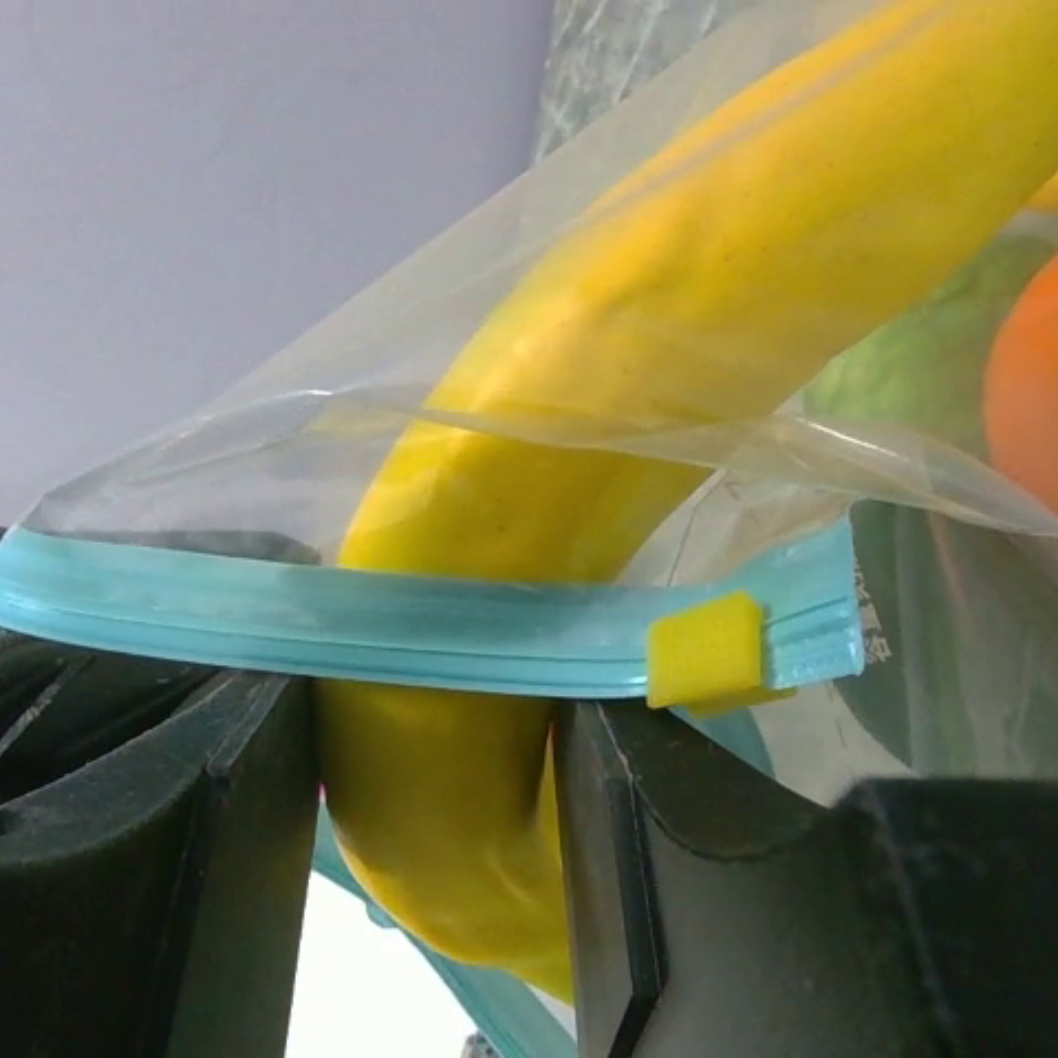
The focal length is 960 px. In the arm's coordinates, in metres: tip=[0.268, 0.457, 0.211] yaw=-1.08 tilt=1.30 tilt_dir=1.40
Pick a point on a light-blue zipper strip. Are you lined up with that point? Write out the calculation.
Light-blue zipper strip: at (547, 640)
Where the gripper would land if it went straight down: (447, 644)
Error right in the image ≈ 0.038 m
Error up in the image ≈ 0.014 m
Image right, in the arm's axes = (cos(yaw), sin(yaw)) = (cos(-1.08), sin(-1.08)) = (0.471, -0.882)
Image up, in the arm's axes = (-sin(yaw), cos(yaw)) = (0.882, 0.471)
Move = error right · image right + error up · image up = 0.038 · (0.471, -0.882) + 0.014 · (0.882, 0.471) = (0.030, -0.027) m
Goal = tip + move = (0.268, 0.457) + (0.030, -0.027) = (0.298, 0.430) m
Length of the move = √(0.030² + (-0.027)²) = 0.040 m
Lined up (within 0.02 m)? 0.040 ≥ 0.02, so no
